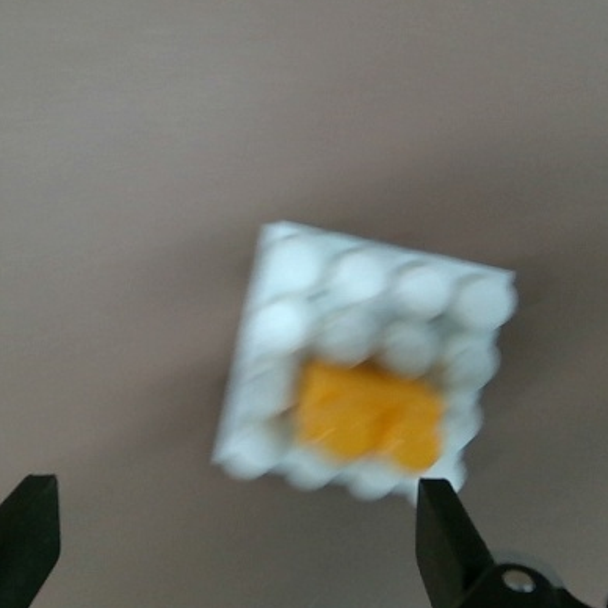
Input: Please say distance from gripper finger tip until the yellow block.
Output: around 12.9 cm
